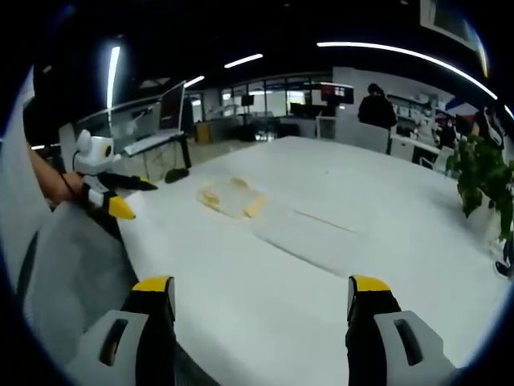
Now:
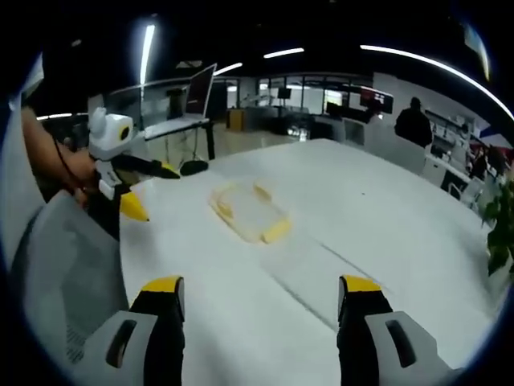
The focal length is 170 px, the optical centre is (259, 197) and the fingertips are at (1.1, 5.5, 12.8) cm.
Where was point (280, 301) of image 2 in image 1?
[270, 254]
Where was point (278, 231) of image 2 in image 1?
[258, 207]
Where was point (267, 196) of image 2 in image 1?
[244, 184]
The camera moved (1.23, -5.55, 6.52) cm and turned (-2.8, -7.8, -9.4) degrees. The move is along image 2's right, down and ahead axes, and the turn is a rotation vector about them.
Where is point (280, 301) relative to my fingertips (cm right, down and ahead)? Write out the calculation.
Same point in image 1: (270, 254)
Lens distortion: too large to triangulate
Depth ≈ 19.4 cm
Right of the camera ≈ 2.8 cm
Down from the camera ≈ 13.6 cm
From the fingertips = (right, down, depth) − fingertips = (2.8, 13.6, 19.4) − (1.1, 5.5, 12.8) = (1.7, 8.1, 6.6) cm
If I closed now, would that point be between the fingertips? no
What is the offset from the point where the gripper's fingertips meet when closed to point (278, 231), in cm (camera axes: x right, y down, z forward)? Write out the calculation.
Same point in image 1: (258, 207)
Lens distortion: small
Corrected for the turn = (258, 207) rotated by (2.8, 7.8, 9.4) degrees = (280, 200)
Shift in y = 200 − 231 = -31 px
Pixels from centre = 200 − 197 = 3 px
Depth = (focal length × move down − pixels from centre × move ahead) / shift = (170 × (-5.55) − 3 × 6.52) / (-31) = (-943.5 − 19.56) / (-31) = -963.06 / (-31) = 31.1 cm
Right of the camera = (x − centre x) × depth / focal length = (278 − 259) × 31.1 / 170 = 3.5 cm
Down from the camera = (y − centre y) × depth / focal length = (231 − 197) × 31.1 / 170 = 6.2 cm
From the fingertips = (right, down, depth) − fingertips = (3.5, 6.2, 31.1) − (1.1, 5.5, 12.8) = (2.4, 0.7, 18.3) cm
If I closed now, would that point be between the fingertips? no
